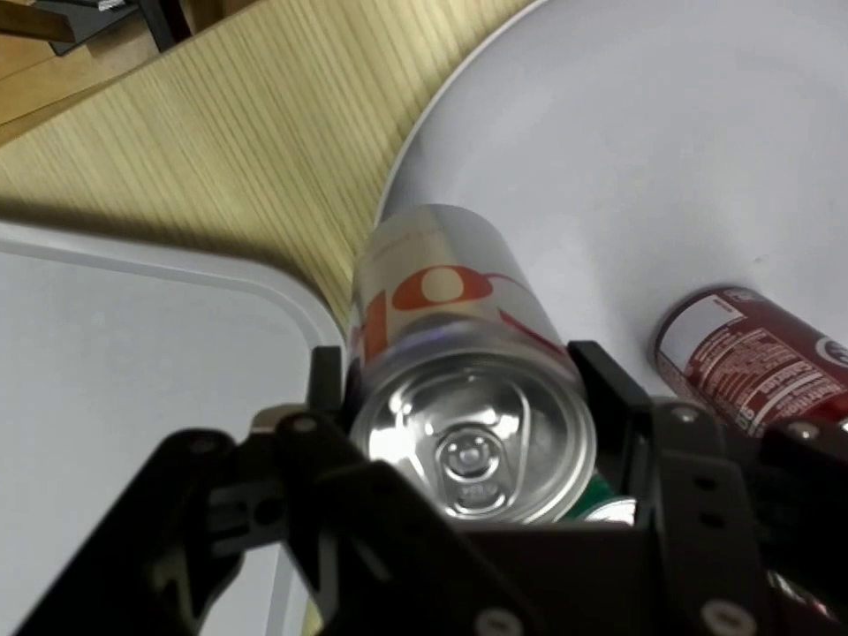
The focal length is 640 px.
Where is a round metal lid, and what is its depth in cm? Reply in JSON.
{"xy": [478, 422], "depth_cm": 14.2}
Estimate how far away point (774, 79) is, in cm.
26.3
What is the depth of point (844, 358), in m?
0.23
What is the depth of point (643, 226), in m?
0.29
